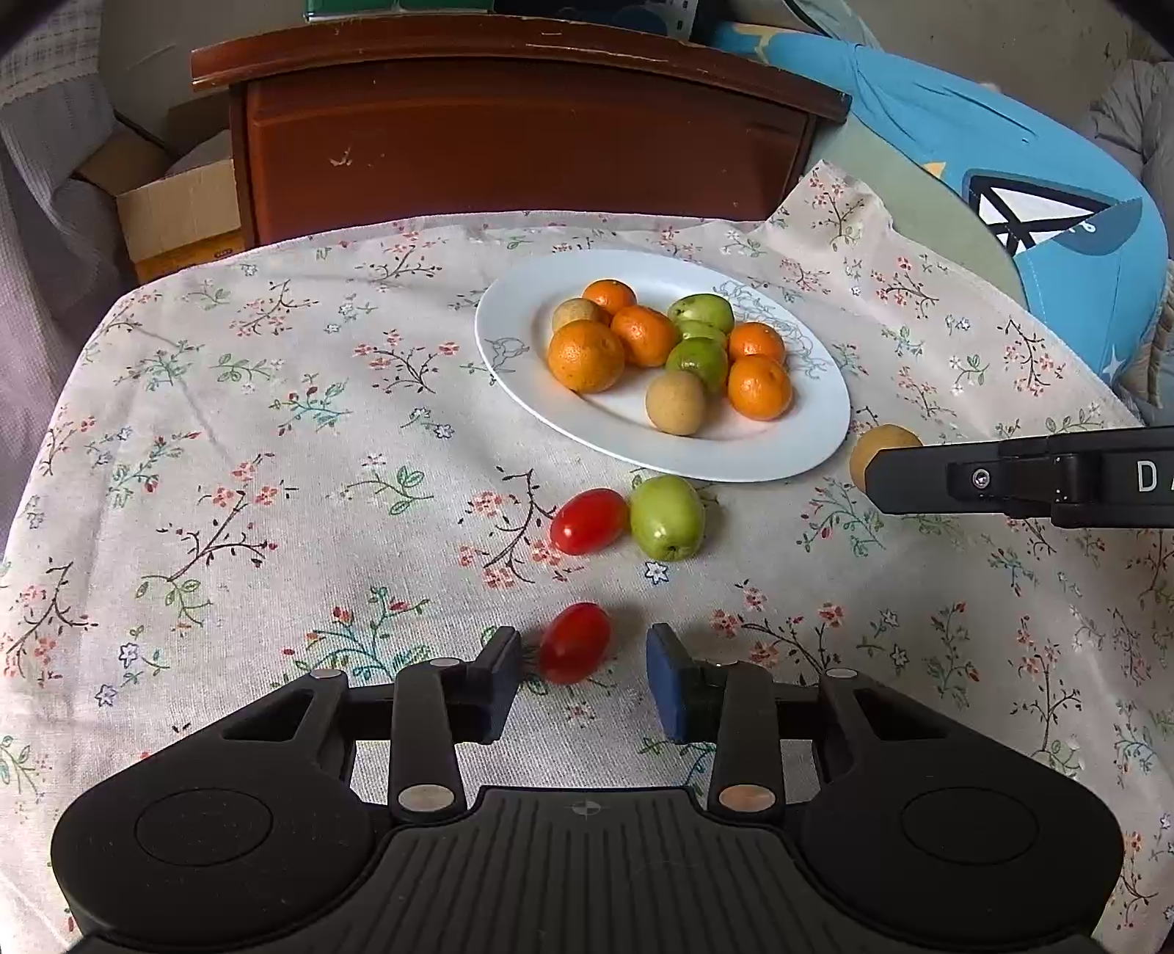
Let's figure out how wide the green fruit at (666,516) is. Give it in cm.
I'd say 3 cm.

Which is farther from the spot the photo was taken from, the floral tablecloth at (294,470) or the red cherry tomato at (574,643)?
I'd go with the floral tablecloth.

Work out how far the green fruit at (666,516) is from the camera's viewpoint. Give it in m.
The depth is 0.19 m.

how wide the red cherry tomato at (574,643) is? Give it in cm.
That'd be about 3 cm.

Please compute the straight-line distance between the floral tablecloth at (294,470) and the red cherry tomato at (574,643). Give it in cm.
Looks like 13 cm.

